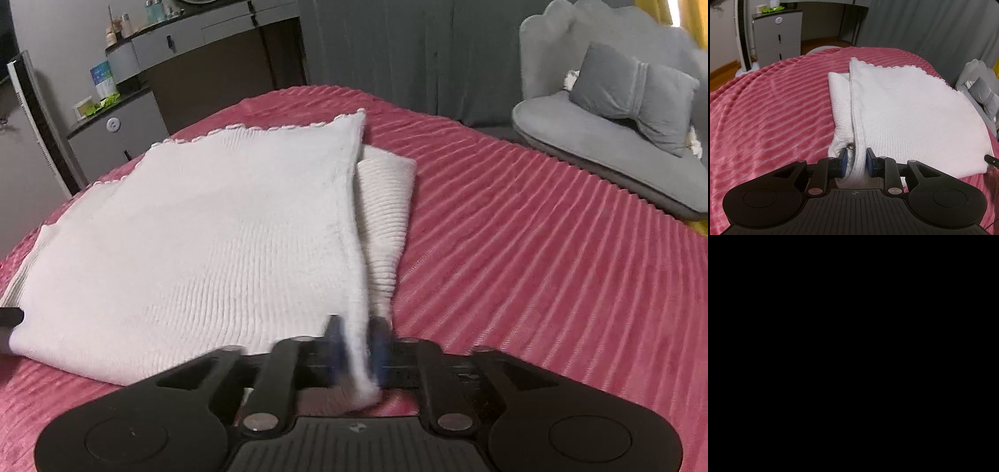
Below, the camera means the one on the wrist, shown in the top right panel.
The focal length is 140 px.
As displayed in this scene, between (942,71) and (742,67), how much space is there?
1.775 m

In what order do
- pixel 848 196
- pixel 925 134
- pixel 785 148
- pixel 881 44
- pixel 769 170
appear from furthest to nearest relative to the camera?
pixel 881 44 → pixel 925 134 → pixel 785 148 → pixel 769 170 → pixel 848 196

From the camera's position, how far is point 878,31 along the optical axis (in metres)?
1.153

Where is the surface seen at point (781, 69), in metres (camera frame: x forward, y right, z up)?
(0.238, -0.149, 0.103)

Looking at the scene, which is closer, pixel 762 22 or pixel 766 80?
pixel 766 80

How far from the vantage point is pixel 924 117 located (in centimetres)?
19.5

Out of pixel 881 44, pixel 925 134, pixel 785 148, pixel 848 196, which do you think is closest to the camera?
pixel 848 196

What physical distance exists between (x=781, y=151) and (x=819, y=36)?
1.685 m

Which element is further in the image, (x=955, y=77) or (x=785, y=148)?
(x=955, y=77)

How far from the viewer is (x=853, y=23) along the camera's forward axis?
1355 millimetres

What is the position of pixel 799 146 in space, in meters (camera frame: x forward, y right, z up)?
(0.153, -0.065, -0.033)

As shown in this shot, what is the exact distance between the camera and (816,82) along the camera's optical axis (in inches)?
8.88

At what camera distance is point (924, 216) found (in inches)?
1.55

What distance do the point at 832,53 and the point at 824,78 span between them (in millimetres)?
133

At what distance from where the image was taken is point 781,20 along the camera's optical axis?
2.248ft

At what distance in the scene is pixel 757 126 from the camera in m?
0.151

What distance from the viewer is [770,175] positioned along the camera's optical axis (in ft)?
0.213

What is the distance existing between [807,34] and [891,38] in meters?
0.938

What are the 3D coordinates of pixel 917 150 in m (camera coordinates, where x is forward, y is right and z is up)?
(0.154, 0.081, -0.039)

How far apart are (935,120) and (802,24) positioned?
1.548 meters

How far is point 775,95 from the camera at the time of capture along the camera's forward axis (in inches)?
7.46

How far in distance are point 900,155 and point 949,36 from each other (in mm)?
1141

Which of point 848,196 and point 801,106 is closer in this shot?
point 848,196
